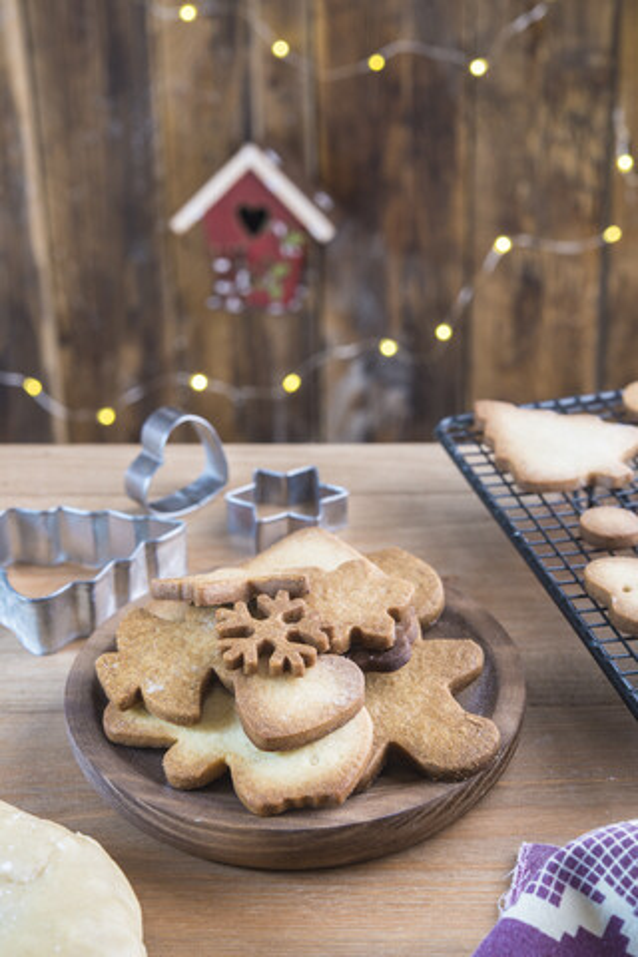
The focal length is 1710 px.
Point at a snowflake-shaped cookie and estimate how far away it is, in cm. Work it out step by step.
Pixel: (270, 635)
Opposite edges: (218, 633), (327, 638)
Size in pixels = √((327 - 218)² + (638 - 633)²) = 109 px
Physical size ≈ 4.8 cm
Depth = focal length × physical size / size in pixels = 1710 × 4.8 / 109 = 75.3 cm
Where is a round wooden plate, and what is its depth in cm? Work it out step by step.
Pixel: (300, 828)
Opposite edges: (100, 792), (515, 744)
Size in pixels = √((515 - 100)² + (792 - 744)²) = 418 px
Physical size ≈ 17.3 cm
Depth = focal length × physical size / size in pixels = 1710 × 17.3 / 418 = 70.8 cm
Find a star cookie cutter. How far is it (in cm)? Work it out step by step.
Pixel: (286, 505)
Opposite edges: (228, 513), (347, 497)
Size in pixels = √((347 - 228)² + (513 - 497)²) = 120 px
Physical size ≈ 7.1 cm
Depth = focal length × physical size / size in pixels = 1710 × 7.1 / 120 = 101.2 cm
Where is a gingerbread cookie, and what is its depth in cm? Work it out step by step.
Pixel: (246, 760)
Opposite edges: (104, 728), (359, 774)
Size in pixels = √((359 - 104)² + (774 - 728)²) = 259 px
Physical size ≈ 10.8 cm
Depth = focal length × physical size / size in pixels = 1710 × 10.8 / 259 = 71.3 cm
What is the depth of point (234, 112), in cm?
150.6
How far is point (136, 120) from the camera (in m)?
1.510
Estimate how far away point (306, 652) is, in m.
0.732
